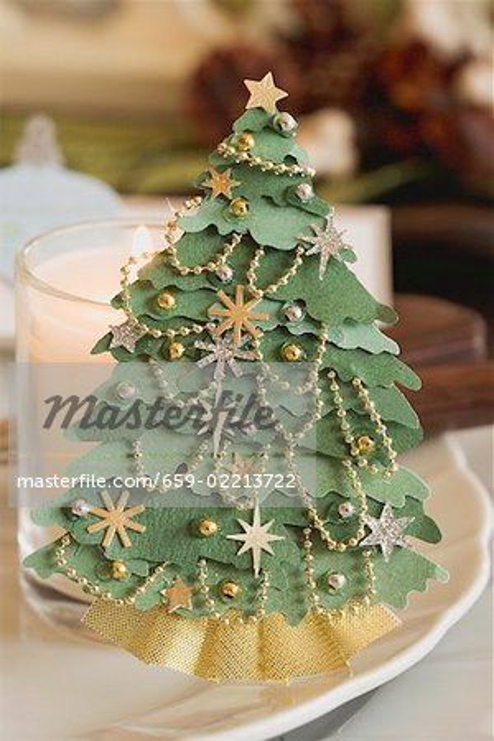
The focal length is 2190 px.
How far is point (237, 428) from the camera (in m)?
0.499
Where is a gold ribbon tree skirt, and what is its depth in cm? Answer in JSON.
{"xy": [241, 643], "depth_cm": 50.9}
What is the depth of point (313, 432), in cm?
50.2
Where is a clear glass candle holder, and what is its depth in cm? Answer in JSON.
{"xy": [58, 348], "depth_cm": 54.6}
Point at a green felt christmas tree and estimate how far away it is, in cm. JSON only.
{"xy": [249, 435], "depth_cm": 50.0}
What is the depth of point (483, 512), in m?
0.598
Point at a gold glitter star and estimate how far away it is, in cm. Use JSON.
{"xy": [256, 539], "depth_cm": 50.4}
